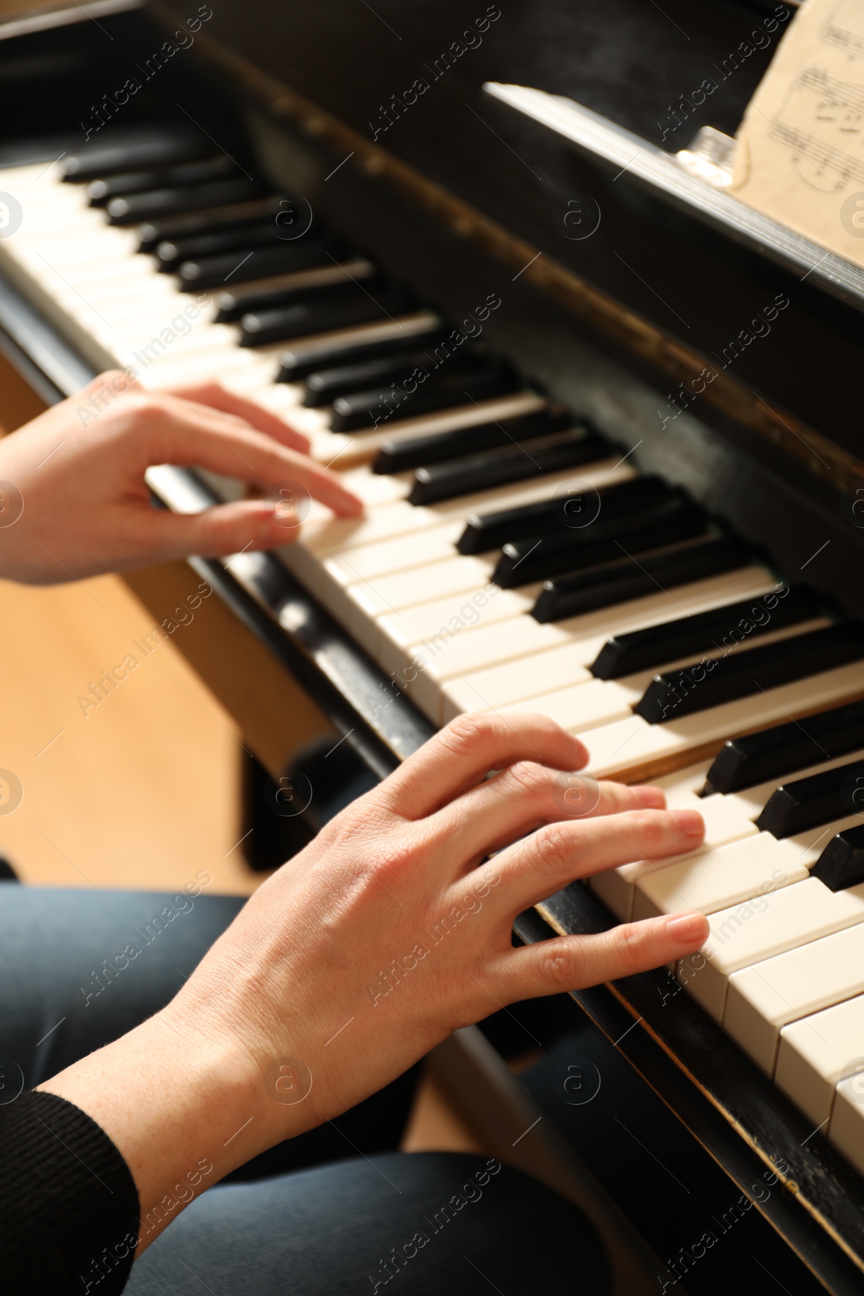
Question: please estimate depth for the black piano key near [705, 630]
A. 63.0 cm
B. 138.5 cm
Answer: A.

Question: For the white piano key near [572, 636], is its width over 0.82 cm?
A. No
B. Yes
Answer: B.

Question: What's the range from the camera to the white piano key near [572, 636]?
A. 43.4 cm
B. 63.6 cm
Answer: B.

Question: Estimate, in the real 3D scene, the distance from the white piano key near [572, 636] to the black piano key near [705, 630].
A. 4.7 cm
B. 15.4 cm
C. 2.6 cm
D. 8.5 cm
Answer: A.

